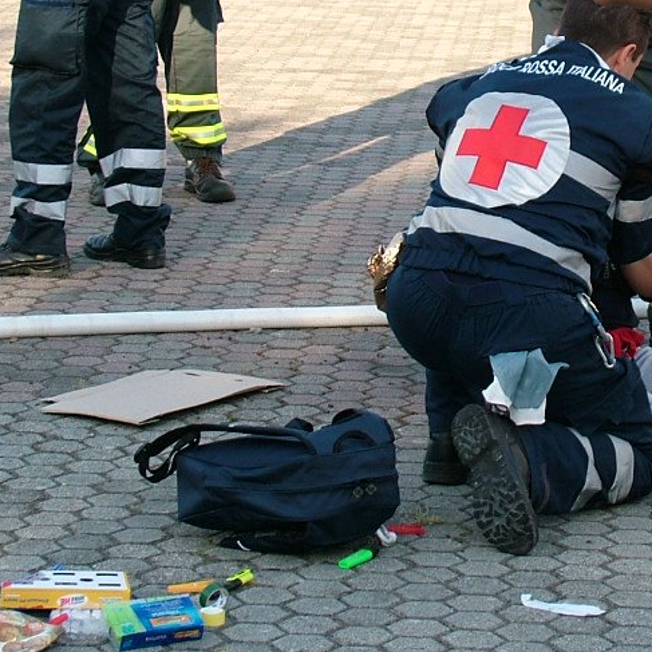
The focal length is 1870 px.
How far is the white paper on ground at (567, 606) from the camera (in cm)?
396.3
